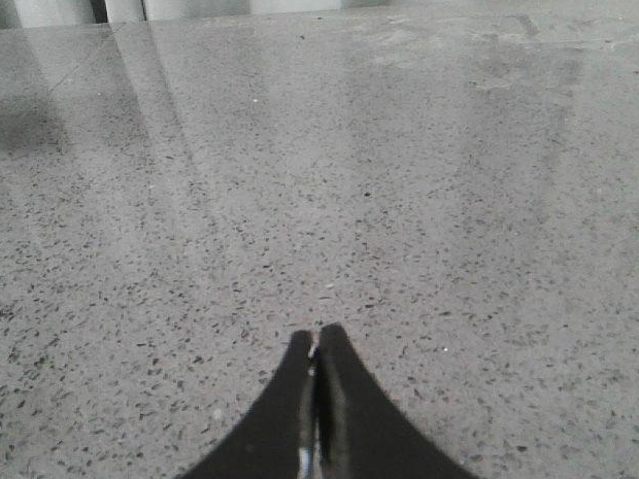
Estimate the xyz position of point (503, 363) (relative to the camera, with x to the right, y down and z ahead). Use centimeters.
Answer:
(6.2, 4.2, 17.4)

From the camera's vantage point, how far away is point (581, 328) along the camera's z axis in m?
0.185

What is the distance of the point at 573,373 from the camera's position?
170mm

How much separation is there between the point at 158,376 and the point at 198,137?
19.3 cm

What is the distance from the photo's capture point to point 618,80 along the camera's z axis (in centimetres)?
37.3

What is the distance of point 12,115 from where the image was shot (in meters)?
0.376

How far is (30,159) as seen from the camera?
31.7 centimetres

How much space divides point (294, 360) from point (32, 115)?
1.193ft

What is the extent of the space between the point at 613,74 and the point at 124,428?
40.4cm

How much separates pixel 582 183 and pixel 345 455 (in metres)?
0.243

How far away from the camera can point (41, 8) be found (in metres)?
0.591

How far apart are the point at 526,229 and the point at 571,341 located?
0.068 metres

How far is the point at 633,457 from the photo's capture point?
0.478 feet

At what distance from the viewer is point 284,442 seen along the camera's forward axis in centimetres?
7.1

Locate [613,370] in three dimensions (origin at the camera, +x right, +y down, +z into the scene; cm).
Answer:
(9.7, 4.3, 17.0)

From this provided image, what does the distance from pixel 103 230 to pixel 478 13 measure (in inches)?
18.47

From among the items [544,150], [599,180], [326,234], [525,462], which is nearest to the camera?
[525,462]

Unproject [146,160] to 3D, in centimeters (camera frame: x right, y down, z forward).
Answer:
(-10.5, -4.8, 30.8)

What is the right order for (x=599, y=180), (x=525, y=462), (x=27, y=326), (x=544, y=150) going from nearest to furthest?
(x=525, y=462)
(x=27, y=326)
(x=599, y=180)
(x=544, y=150)

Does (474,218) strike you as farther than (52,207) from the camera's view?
No

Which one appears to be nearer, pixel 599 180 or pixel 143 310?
pixel 143 310

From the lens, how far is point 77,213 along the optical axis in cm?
26.3

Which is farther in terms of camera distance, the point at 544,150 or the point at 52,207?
the point at 544,150
